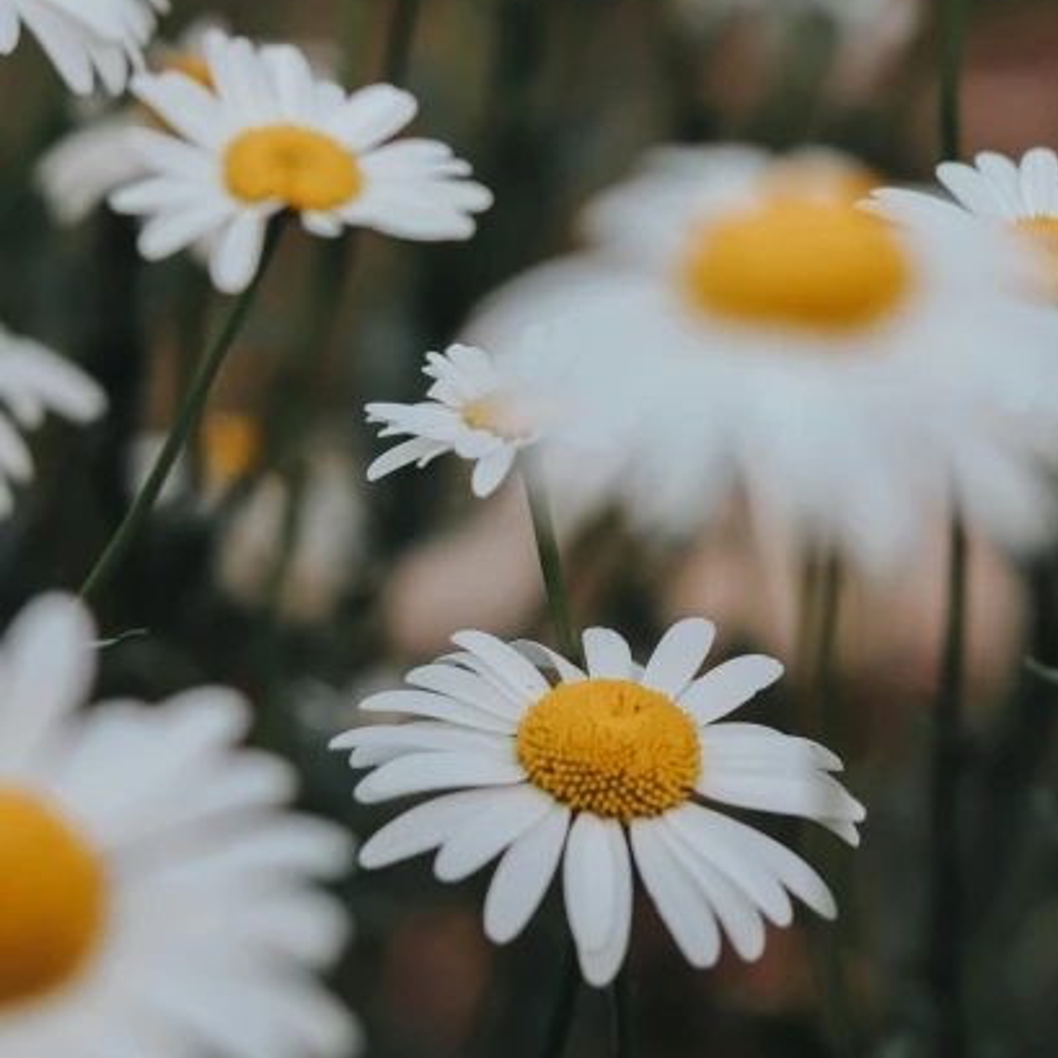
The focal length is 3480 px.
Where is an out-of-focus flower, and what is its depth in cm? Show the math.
Position in the image: (787, 360)
Edges: (523, 278), (1036, 438)
Apparent span = sqrt((1036 - 523)^2 + (438 - 278)^2) = 537 px
Physical span ≈ 4.0 cm
Distance from the camera = focal length * physical span / apparent span = 3480 * 4.0 / 537 = 25.9 cm
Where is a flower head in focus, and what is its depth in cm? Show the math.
Position in the image: (604, 790)
Edges: (340, 738), (852, 842)
Apparent span = sqrt((852 - 340)^2 + (842 - 738)^2) = 522 px
Physical span ≈ 4.6 cm
Distance from the camera = focal length * physical span / apparent span = 3480 * 4.6 / 522 = 30.7 cm
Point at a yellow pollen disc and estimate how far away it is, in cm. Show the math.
Position in the image: (800, 265)
Edges: (686, 265), (909, 267)
Apparent span = sqrt((909 - 686)^2 + (267 - 265)^2) = 223 px
Physical span ≈ 1.7 cm
Distance from the camera = focal length * physical span / apparent span = 3480 * 1.7 / 223 = 26.5 cm
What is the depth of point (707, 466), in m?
0.247
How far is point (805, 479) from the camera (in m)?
0.243
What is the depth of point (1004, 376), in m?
0.255
